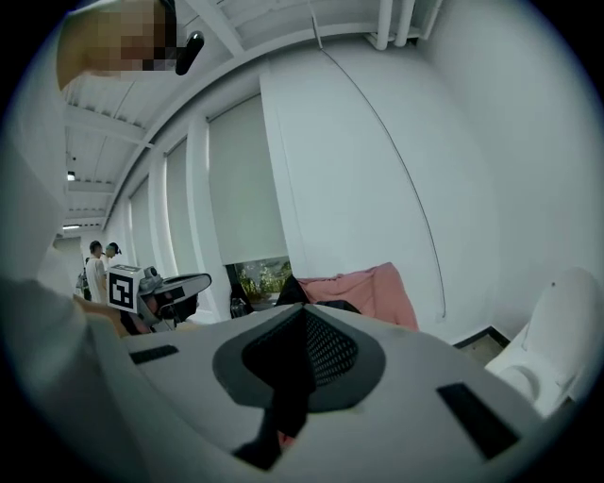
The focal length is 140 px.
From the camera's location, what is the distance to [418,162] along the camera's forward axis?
0.65 m

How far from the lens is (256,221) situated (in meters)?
1.11

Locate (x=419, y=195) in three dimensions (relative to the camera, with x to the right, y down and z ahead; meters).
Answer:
(0.665, -0.245, 0.672)

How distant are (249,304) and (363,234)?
1256mm

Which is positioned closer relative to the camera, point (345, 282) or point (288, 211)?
point (345, 282)

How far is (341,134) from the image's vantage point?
2.437 ft

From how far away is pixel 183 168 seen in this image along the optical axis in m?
1.31

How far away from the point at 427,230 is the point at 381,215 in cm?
30.3

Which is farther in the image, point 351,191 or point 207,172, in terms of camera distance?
point 207,172

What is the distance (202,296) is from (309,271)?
1414 millimetres

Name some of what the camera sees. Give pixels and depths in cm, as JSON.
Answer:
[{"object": "pink cushion", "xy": [377, 289], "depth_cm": 68.8}]

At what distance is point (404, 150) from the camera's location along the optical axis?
66.5 cm

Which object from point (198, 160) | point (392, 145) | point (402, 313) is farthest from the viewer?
point (198, 160)

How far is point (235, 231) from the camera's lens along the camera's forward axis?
1.17m

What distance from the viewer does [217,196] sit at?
1194 millimetres

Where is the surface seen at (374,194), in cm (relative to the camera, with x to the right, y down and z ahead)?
(39.4, -24.4, 73.7)

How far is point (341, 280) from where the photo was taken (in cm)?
76.7

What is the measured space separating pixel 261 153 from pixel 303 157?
1.511 feet
